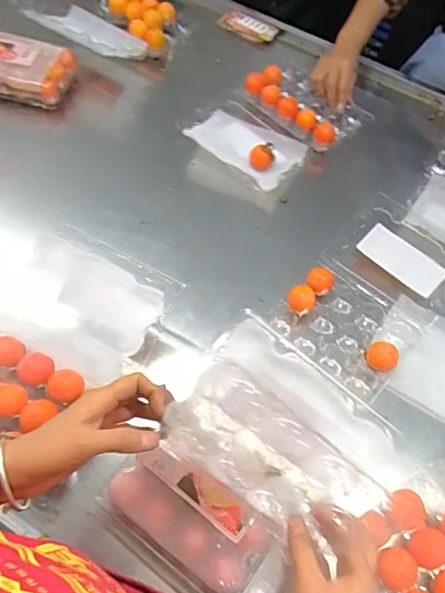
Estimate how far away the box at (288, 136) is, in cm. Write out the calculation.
Endpoints: (182, 132), (371, 116)
Actual size ≈ 36.5 cm
Size in the image = sqrt((371 - 182)^2 + (132 - 116)^2) = 190 px
Focal length ≈ 460 px
Distance from the camera = focal length * actual size / size in the image = 460 * 36.5 / 190 = 88.4 cm
